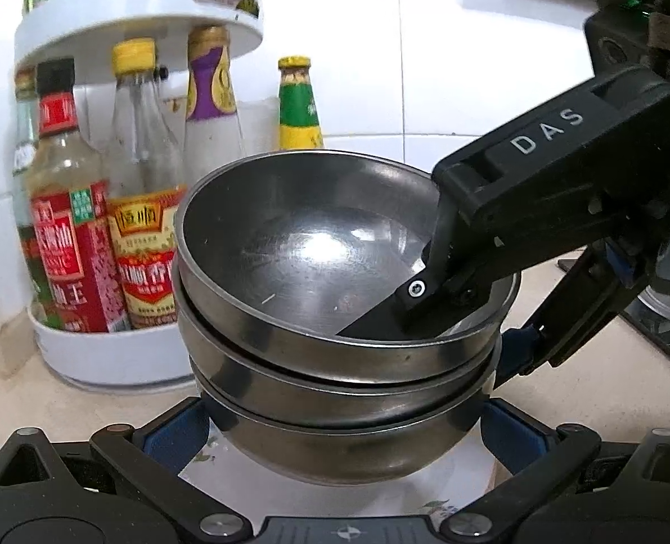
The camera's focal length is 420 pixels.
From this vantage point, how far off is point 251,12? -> I'd estimate 314 millimetres.
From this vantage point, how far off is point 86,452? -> I'd estimate 81 millimetres.
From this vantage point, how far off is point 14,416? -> I'd estimate 266 millimetres.
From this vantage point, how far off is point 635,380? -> I'd estimate 276 millimetres.
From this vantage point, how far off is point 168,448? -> I'd estimate 103 millimetres.
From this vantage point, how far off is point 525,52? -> I'd estimate 502 millimetres.
